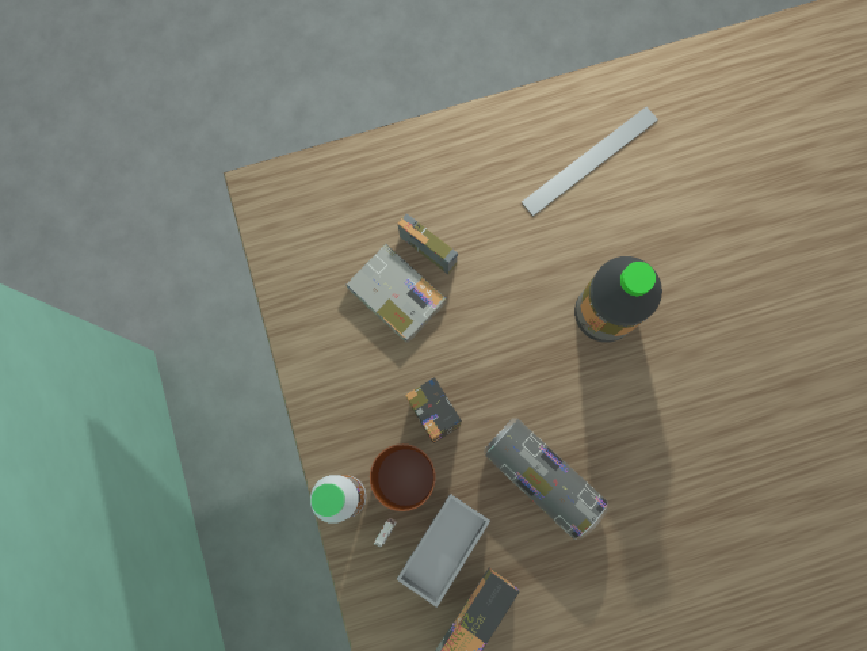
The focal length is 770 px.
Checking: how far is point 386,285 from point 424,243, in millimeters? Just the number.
65
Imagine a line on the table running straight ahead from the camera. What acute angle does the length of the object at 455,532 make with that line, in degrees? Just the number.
36
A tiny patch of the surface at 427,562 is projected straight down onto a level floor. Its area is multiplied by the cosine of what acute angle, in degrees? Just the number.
0
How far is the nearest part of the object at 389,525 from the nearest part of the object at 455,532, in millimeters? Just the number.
31
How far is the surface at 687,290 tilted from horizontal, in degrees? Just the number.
0
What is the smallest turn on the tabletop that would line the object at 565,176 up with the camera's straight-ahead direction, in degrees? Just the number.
55
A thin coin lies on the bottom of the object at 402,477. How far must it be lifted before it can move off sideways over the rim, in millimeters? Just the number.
70
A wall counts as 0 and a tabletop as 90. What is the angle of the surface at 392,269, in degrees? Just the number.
90
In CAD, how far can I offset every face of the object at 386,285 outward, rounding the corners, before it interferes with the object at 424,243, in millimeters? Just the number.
20
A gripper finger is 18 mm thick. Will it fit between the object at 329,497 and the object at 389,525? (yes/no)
yes
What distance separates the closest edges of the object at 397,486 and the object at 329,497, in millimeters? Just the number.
13
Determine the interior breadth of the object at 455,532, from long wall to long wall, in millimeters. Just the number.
43
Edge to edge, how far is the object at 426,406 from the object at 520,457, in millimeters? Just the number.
35
